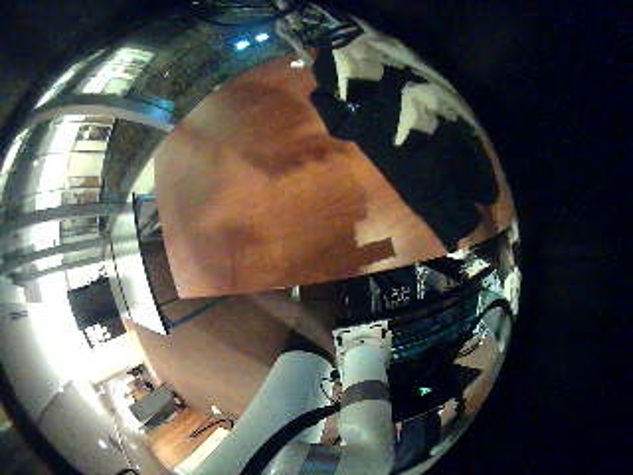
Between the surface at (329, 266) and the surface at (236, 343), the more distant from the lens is the surface at (236, 343).
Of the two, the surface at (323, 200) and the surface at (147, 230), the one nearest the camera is the surface at (323, 200).
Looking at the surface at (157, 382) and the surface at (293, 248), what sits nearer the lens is the surface at (293, 248).
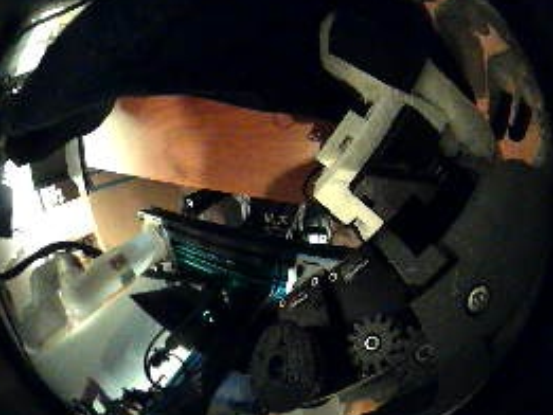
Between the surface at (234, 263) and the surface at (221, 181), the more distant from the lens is the surface at (234, 263).
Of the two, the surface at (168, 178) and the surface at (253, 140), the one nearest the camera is the surface at (253, 140).
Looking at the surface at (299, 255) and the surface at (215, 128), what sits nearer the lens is the surface at (215, 128).
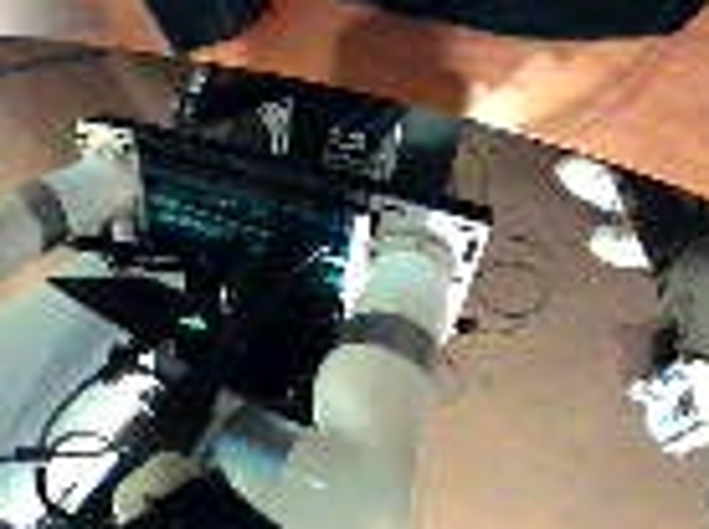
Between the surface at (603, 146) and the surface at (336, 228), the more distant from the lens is the surface at (336, 228).
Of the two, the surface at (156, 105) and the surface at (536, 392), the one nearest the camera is the surface at (156, 105).
